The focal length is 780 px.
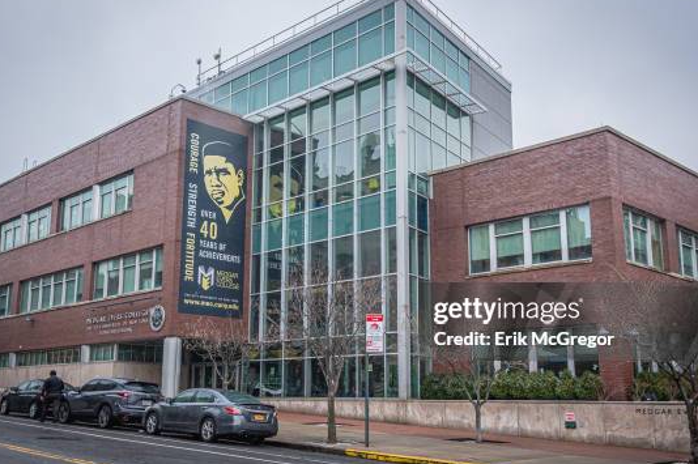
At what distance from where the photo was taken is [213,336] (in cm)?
3018

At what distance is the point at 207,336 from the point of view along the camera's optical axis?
29.6 m

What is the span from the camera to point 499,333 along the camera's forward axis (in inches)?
1070

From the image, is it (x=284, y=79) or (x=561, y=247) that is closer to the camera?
(x=561, y=247)

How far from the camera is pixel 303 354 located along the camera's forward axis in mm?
31189

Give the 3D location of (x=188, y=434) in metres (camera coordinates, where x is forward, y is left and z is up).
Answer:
(21.66, 4.43, -5.60)

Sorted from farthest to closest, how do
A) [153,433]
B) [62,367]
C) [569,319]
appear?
[62,367] → [569,319] → [153,433]

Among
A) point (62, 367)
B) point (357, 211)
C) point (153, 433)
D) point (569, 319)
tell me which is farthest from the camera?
point (62, 367)

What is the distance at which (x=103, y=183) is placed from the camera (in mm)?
38620

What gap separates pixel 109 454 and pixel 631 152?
64.7 ft

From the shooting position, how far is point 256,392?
32695 mm

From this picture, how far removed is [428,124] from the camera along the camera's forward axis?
32.1 metres

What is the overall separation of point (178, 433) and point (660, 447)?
13.1m

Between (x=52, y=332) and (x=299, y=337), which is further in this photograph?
(x=52, y=332)

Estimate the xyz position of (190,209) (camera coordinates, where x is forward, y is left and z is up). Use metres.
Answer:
(33.10, 6.71, 0.94)

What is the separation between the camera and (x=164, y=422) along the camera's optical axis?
20866 mm

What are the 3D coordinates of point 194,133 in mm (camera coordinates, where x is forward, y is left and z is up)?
(33735, 6667, 4220)

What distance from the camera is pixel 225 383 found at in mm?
27446

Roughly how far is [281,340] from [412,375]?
5560 millimetres

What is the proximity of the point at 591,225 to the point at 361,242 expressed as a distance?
28.9 feet

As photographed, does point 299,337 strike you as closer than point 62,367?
Yes

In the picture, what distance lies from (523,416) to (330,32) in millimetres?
18540

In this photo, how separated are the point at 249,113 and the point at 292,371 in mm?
12482
